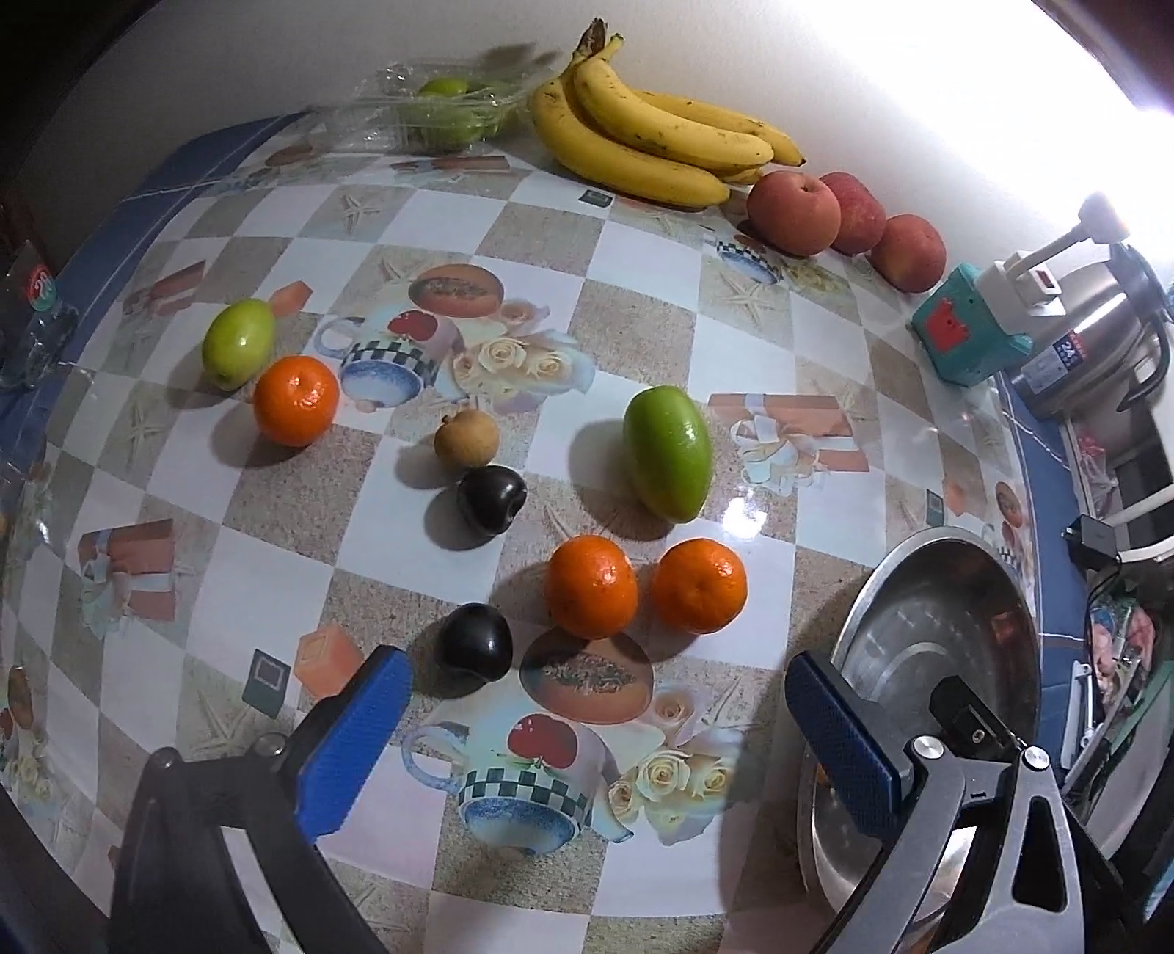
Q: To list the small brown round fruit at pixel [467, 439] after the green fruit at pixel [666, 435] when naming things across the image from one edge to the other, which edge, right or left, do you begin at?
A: right
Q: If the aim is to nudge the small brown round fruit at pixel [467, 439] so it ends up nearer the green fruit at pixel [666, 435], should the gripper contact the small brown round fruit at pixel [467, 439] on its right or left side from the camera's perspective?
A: left
